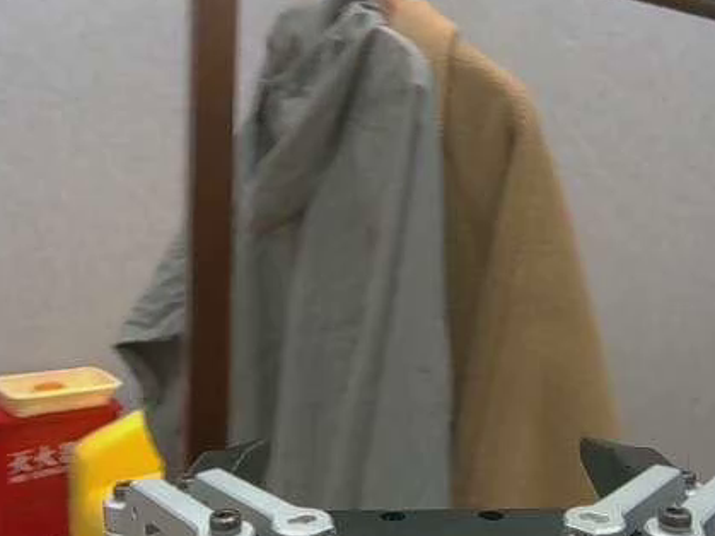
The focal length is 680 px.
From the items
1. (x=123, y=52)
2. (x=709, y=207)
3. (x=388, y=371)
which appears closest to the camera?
(x=388, y=371)

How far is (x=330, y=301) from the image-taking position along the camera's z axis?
477mm

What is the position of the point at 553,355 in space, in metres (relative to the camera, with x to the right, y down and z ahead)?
(0.118, 0.053, 0.394)

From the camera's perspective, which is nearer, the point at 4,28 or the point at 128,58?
the point at 4,28

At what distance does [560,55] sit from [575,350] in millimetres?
1855

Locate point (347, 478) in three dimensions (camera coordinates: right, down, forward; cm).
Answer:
(-0.6, 12.4, 38.8)

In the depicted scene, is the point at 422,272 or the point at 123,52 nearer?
the point at 422,272

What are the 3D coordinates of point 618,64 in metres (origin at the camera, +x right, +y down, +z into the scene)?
(0.747, -0.581, 1.900)

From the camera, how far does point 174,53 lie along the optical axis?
212.4cm

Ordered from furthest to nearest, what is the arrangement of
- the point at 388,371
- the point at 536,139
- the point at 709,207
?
the point at 709,207, the point at 536,139, the point at 388,371

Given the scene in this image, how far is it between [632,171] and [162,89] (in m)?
1.425

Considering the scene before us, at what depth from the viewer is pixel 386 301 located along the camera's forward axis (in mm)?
384

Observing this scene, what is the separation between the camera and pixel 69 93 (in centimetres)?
194.6

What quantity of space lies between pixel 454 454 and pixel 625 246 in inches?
64.44

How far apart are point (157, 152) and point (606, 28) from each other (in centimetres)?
139.3

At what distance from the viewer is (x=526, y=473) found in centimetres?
39.1

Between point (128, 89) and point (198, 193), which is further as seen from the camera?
point (128, 89)

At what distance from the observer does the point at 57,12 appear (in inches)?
75.36

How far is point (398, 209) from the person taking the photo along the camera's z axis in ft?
1.277

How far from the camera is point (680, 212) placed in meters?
1.759

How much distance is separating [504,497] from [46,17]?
76.90 inches

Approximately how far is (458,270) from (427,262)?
56 millimetres

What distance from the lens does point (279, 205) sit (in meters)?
0.498
